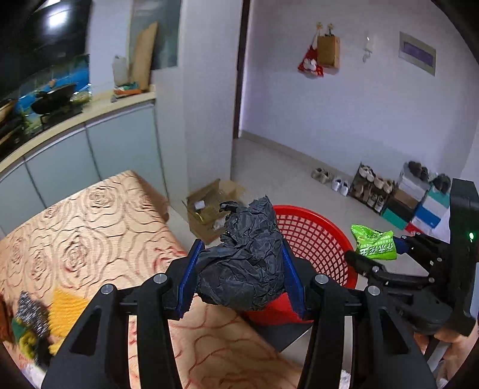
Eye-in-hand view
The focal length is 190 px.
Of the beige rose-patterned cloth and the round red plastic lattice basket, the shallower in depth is the beige rose-patterned cloth.
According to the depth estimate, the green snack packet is 159 millimeters from the camera.
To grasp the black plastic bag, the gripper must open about 46 millimeters.
